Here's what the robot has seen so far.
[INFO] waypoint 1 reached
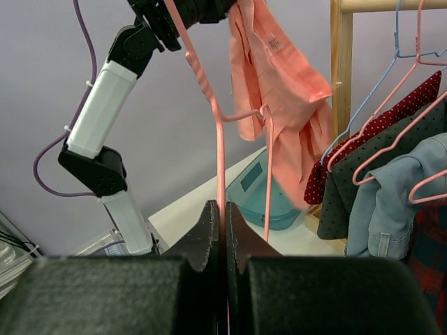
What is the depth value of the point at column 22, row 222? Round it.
About 80 cm
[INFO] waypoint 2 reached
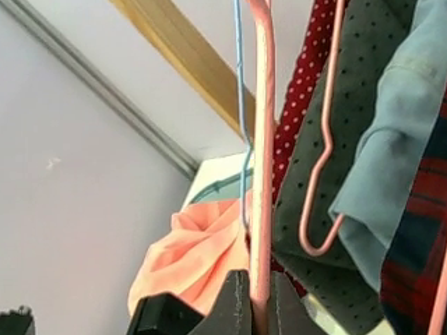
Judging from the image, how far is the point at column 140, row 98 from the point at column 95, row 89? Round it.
About 9 cm
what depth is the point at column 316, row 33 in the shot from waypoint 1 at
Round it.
About 87 cm
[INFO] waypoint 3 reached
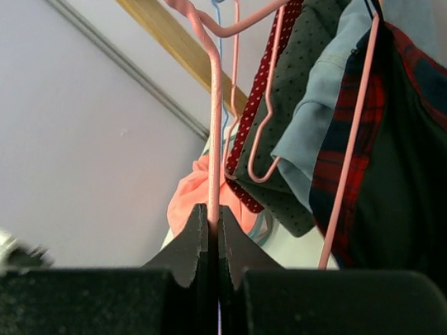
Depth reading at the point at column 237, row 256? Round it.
About 9 cm
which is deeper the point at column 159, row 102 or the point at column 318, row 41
The point at column 159, row 102
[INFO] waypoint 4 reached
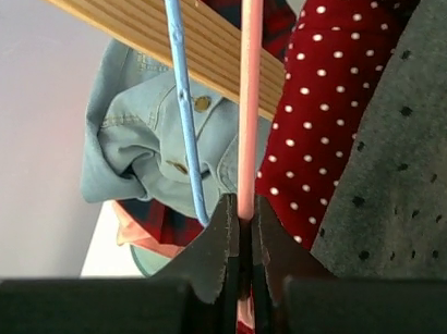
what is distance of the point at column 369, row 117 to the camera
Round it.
About 16 cm
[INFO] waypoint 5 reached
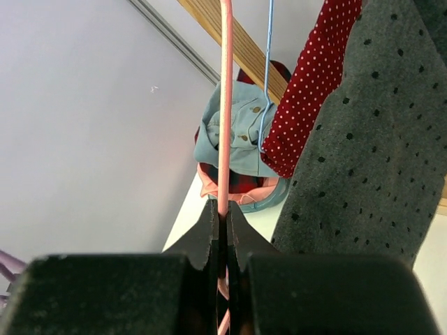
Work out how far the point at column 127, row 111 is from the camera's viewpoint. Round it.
About 86 cm
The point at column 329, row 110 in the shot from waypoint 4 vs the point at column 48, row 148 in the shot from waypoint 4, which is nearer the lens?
The point at column 329, row 110 in the shot from waypoint 4
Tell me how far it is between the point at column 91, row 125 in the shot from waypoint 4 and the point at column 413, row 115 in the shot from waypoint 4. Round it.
About 41 cm
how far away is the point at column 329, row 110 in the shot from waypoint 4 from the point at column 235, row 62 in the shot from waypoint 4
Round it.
About 16 cm
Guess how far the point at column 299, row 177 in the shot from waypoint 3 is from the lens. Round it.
About 39 cm
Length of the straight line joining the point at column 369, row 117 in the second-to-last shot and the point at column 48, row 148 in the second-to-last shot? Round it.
About 72 cm
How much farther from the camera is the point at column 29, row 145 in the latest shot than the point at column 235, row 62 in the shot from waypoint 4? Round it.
37 cm
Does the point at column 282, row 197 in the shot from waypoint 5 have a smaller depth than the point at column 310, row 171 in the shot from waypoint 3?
No
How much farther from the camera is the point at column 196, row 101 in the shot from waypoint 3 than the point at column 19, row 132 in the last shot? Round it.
42 cm
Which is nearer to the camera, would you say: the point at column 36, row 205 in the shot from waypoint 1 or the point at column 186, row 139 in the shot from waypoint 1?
The point at column 36, row 205 in the shot from waypoint 1
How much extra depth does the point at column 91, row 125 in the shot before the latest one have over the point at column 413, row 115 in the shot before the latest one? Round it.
About 34 cm
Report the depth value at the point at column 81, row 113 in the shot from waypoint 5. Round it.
About 77 cm
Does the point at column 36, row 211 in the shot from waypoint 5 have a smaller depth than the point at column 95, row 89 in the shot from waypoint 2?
Yes
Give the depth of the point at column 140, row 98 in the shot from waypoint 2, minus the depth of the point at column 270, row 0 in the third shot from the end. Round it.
46 cm
